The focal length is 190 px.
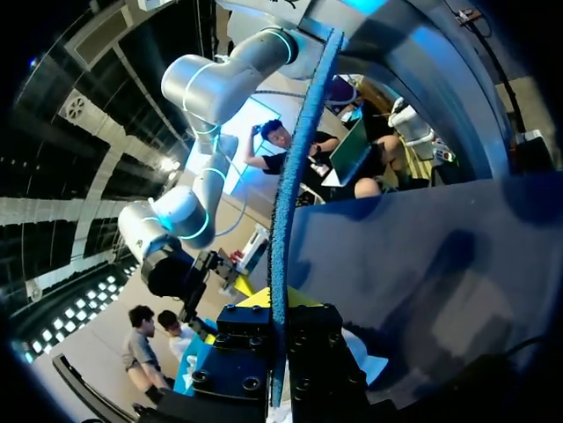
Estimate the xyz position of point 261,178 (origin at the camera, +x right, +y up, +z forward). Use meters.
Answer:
(-0.213, 0.433, 2.138)

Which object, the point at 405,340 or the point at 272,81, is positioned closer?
the point at 405,340

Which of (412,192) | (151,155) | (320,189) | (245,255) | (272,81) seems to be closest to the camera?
(412,192)

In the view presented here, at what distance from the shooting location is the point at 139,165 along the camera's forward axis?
431.0 centimetres

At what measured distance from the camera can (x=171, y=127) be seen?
455.9 cm

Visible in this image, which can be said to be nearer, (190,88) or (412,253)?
(412,253)

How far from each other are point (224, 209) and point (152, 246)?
2061 mm

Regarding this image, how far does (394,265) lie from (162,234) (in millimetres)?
404

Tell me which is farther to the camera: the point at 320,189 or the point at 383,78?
the point at 320,189

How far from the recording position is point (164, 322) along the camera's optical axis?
127.8 cm

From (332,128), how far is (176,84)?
2.43m

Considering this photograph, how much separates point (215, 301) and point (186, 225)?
2.42 meters

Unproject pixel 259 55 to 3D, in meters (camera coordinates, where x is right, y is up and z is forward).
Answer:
(-0.045, 0.346, 0.291)

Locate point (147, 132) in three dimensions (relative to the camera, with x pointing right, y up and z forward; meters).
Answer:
(-3.758, 2.350, 3.899)

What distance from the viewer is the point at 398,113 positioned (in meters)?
1.09

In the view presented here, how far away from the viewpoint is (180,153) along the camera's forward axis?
18.630 ft

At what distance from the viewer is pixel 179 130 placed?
504.7cm

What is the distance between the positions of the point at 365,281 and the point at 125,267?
777.5cm

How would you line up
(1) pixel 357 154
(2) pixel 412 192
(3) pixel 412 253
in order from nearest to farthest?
1. (3) pixel 412 253
2. (2) pixel 412 192
3. (1) pixel 357 154

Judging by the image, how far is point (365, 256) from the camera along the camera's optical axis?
1.089 ft

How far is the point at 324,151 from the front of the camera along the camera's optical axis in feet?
4.38

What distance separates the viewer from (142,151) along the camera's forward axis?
414.5 cm

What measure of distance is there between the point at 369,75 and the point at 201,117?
19.04 inches
